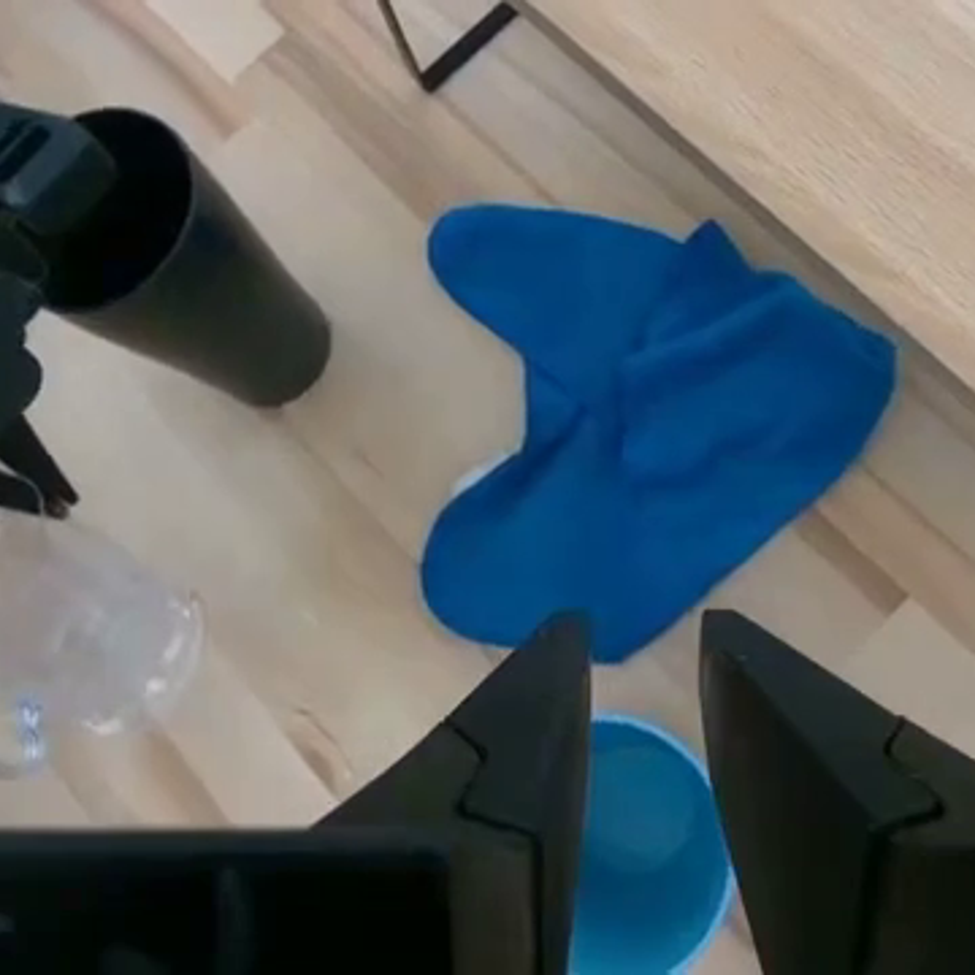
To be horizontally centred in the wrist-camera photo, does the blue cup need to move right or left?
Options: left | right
left
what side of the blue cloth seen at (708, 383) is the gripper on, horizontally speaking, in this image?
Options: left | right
left
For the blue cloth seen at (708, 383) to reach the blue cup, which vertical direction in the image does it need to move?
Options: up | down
down
